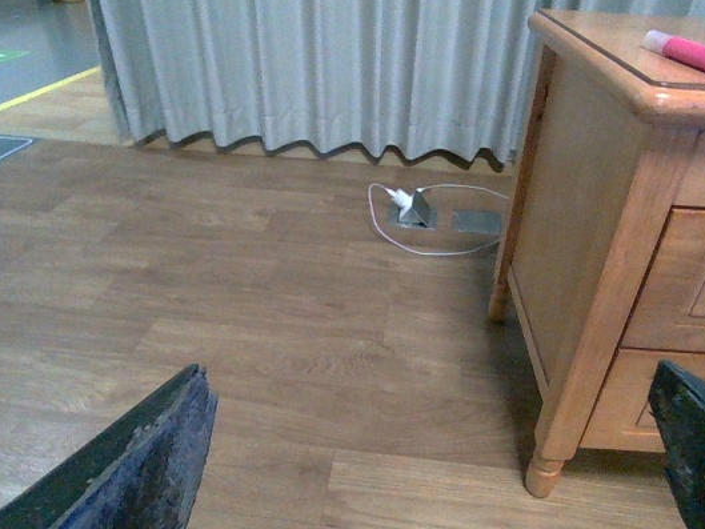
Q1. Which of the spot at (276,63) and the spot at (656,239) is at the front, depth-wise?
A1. The spot at (656,239).

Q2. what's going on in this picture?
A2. it's a view of an indoor space with a wood-look floor, where a wooden piece of furniture stands on the right in front of a hanging curtain, and the dark tips of a gripper show at the bottom corners.

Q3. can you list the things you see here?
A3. there's a wooden cabinet with drawers, a grey curtain, a wood-look floor, a white cable plugged into a floor outlet, and a pink and white tube-like thing on the cabinet.

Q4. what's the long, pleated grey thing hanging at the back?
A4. that's a curtain.

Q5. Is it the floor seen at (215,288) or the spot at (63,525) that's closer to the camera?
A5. The spot at (63,525).

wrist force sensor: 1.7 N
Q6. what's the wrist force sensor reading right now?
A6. it's reading 1.7 N.

